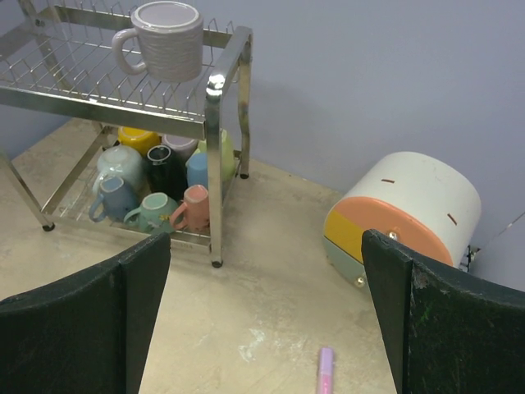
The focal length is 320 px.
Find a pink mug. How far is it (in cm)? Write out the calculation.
Location: (194, 207)
Opposite edges: (189, 187), (189, 229)
Size in the image = 229 - 187 = 42 px
Physical size ≈ 8.8 cm
Depth = focal length * physical size / size in the image = 320 * 8.8 / 42 = 67.0 cm
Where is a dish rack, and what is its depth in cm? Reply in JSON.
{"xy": [59, 69], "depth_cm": 62.3}
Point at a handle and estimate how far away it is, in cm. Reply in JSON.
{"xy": [125, 34], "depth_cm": 44.5}
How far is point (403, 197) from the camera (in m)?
0.509
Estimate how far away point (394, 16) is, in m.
0.531
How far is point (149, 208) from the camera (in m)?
0.632
